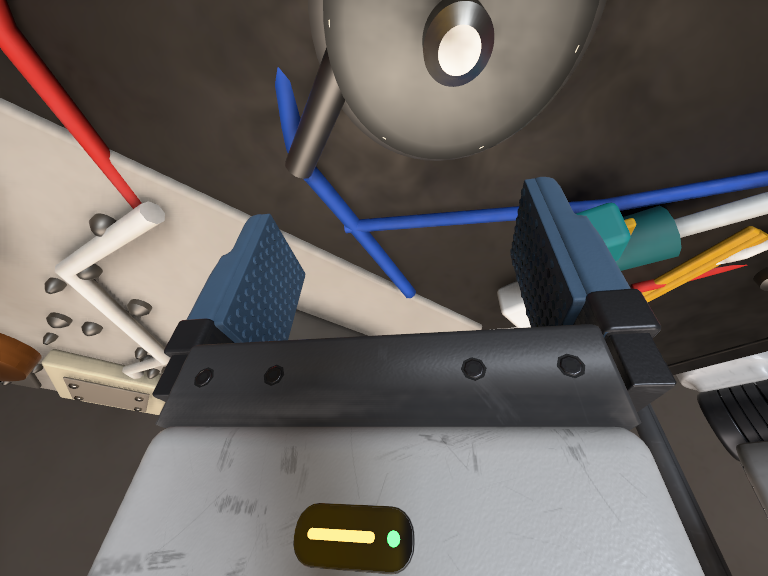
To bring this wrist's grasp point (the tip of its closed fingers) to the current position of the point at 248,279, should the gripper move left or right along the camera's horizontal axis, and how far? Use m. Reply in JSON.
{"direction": "left", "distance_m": 0.051}

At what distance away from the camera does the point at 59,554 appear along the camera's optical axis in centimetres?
145.9

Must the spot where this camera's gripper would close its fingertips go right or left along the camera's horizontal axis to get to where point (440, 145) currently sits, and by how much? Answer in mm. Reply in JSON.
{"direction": "right", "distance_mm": 44}

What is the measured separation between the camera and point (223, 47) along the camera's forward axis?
9.94 inches

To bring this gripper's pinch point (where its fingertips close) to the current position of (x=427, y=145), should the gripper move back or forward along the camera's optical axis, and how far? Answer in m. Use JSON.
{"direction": "forward", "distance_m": 0.139}

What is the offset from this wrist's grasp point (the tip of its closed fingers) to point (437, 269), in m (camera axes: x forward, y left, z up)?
(0.323, -0.073, 0.005)

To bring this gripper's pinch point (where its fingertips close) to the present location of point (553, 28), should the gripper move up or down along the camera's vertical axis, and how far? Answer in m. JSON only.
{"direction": "up", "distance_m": 0.148}

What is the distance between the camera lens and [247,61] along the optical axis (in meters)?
0.259

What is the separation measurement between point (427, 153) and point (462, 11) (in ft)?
0.347

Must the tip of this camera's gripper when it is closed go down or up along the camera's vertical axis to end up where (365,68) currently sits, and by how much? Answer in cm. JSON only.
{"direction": "up", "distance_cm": 13.8}

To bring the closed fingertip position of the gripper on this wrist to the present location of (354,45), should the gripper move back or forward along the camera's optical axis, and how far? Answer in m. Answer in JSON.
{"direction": "forward", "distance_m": 0.086}

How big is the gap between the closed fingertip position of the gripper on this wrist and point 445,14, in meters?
0.152

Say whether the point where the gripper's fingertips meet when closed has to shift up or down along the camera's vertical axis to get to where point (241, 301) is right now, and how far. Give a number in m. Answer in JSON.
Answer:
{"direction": "down", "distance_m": 0.027}

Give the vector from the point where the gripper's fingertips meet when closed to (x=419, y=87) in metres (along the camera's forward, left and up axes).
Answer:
(0.104, -0.022, 0.129)

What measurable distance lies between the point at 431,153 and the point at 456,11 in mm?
105

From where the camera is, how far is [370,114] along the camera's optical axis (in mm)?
252

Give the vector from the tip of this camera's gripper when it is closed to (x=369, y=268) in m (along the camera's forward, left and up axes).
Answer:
(0.328, 0.026, 0.007)

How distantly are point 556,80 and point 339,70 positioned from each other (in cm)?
16.1

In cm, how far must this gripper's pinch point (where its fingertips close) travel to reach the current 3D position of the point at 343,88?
17.7

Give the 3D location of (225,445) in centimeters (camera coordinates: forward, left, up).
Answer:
(6.0, 3.1, -3.1)
